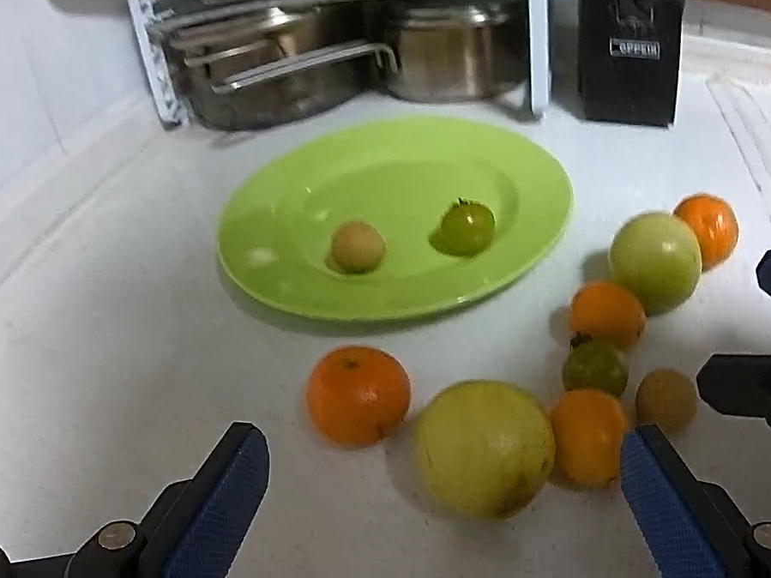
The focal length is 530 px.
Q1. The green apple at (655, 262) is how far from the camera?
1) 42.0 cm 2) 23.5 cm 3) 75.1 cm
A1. 2

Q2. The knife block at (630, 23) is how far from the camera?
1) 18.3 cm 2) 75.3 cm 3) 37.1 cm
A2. 3

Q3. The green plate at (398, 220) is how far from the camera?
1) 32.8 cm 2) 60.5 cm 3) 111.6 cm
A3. 1

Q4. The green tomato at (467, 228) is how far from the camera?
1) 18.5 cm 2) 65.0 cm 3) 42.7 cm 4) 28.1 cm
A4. 4

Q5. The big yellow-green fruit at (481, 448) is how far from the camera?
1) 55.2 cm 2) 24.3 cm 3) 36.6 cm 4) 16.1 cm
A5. 4

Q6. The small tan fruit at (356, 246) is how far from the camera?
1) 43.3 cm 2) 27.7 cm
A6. 2

